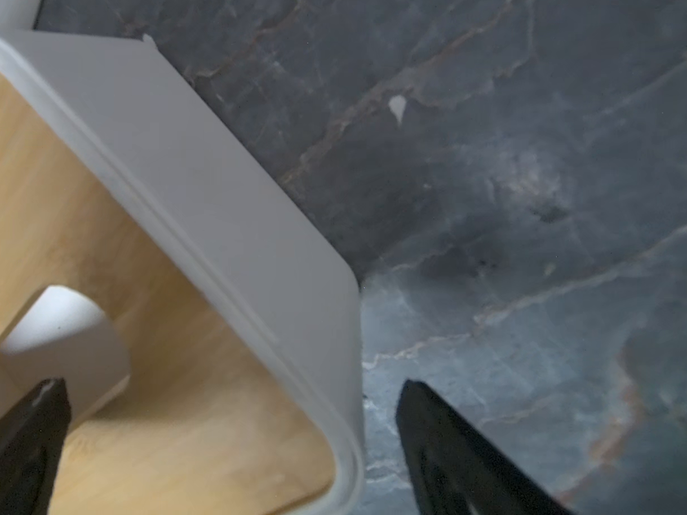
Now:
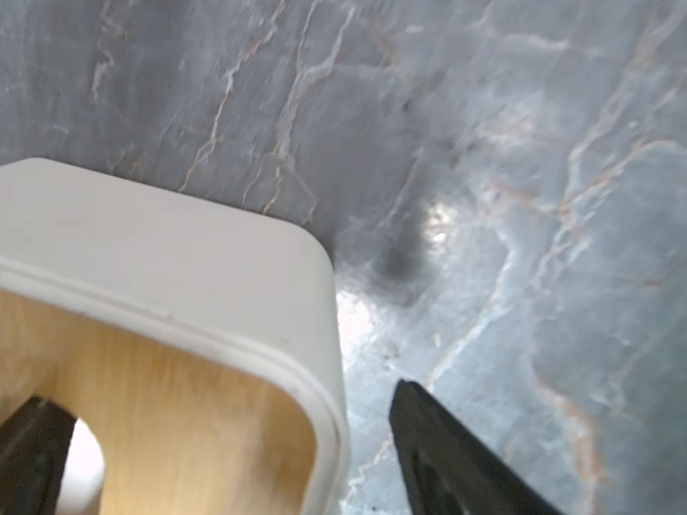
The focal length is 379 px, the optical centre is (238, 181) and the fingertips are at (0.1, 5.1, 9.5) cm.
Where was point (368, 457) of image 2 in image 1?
[392, 349]
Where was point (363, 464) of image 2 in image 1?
[386, 354]
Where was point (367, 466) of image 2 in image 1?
[388, 356]
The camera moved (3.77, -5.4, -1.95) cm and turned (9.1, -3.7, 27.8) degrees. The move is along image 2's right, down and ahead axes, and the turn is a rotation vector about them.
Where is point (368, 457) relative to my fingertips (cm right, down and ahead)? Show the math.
Match in image 1: (392, 349)
Lens distortion: small
Without the rotation = (392, 349) rotated by (-9.1, 3.7, -27.8) degrees = (516, 321)
Parallax in x = 516 − 368 = 148 px
Pixels from centre = 516 − 238 = 278 px
Depth = (focal length × move right − pixels from centre × move ahead) / parallax = (379 × 3.77 − 278 × (-1.95)) / 148 = (1428.83 − (-542.1)) / 148 = 1970.93 / 148 = 13.3 cm
Right of the camera ≈ 4.6 cm
Down from the camera ≈ 9.0 cm
Offset = (right, down, depth) − fingertips = (4.6, 9.0, 13.3) − (0.1, 5.1, 9.5) = (4.5, 3.9, 3.8) cm
Between the fingers? no
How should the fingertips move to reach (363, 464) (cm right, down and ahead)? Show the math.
Match in image 1: (386, 354)
Lens distortion: small
Without the rotation = (386, 354) rotated by (-9.1, 3.7, -27.8) degrees = (513, 329)
Parallax in x = 513 − 363 = 150 px
Pixels from centre = 513 − 238 = 275 px
Depth = (focal length × move right − pixels from centre × move ahead) / parallax = (379 × 3.77 − 275 × (-1.95)) / 150 = (1428.83 − (-536.25)) / 150 = 1965.08 / 150 = 13.1 cm
Right of the camera ≈ 4.3 cm
Down from the camera ≈ 9.1 cm
Offset = (right, down, depth) − fingertips = (4.3, 9.1, 13.1) − (0.1, 5.1, 9.5) = (4.2, 4.0, 3.6) cm
Between the fingers? no
